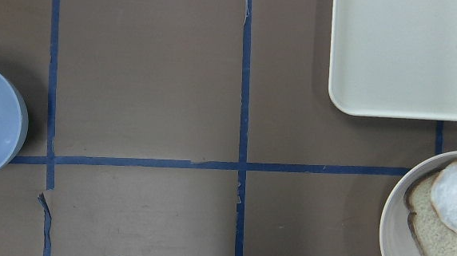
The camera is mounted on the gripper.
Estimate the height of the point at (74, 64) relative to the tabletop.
0 centimetres.

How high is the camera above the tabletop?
46 centimetres.

